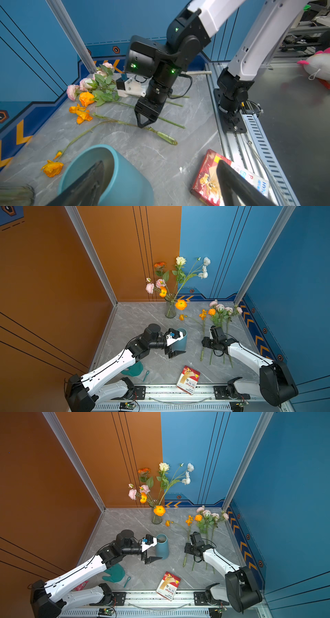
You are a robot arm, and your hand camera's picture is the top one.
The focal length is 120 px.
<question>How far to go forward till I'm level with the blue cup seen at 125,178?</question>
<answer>Around 3.3 cm forward.</answer>
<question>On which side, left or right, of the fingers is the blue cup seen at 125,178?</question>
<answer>I'd say left.</answer>
